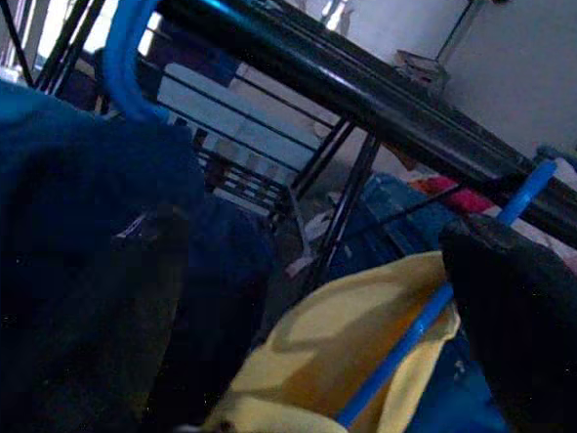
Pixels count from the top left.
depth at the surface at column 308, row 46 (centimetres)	16
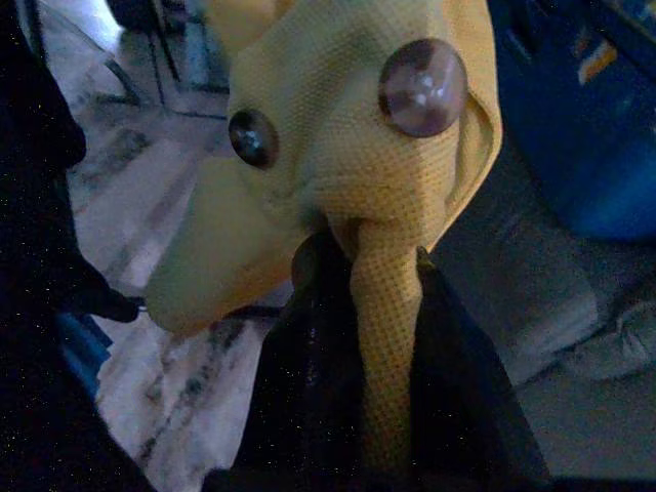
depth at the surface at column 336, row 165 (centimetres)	6
